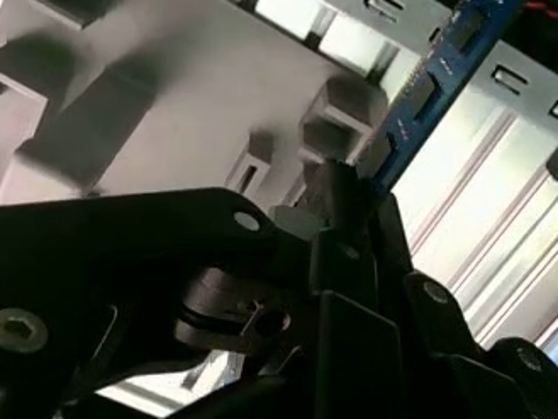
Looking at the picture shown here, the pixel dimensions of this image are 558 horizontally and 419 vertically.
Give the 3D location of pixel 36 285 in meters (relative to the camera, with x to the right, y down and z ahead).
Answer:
(-0.029, 0.009, 0.082)

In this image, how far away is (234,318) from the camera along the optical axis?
11.3 cm

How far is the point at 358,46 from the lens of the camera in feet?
1.206

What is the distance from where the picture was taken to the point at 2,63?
1.154 ft

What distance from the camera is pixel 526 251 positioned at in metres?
0.418

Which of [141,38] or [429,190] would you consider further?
[429,190]

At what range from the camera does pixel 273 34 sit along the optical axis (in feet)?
1.195

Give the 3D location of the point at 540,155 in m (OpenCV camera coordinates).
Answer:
(0.152, -0.031, 0.389)

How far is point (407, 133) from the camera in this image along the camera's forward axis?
0.509 feet

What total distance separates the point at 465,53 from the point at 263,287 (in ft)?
0.244

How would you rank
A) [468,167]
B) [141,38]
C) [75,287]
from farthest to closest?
[468,167] > [141,38] > [75,287]

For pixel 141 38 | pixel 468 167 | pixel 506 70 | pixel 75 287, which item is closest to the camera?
pixel 75 287

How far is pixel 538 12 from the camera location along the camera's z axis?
0.204 m

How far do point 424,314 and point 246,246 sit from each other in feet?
0.117

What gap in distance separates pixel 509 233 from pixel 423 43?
247 millimetres

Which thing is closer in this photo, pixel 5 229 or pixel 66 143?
pixel 5 229

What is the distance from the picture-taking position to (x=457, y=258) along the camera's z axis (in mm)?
424

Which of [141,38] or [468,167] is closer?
[141,38]

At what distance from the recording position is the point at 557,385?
0.382 feet

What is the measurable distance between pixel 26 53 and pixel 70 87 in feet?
0.092

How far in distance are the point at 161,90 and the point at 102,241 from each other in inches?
11.76

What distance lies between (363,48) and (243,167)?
0.300ft

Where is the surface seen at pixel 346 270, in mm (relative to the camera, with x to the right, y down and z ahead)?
(12, 11, 116)
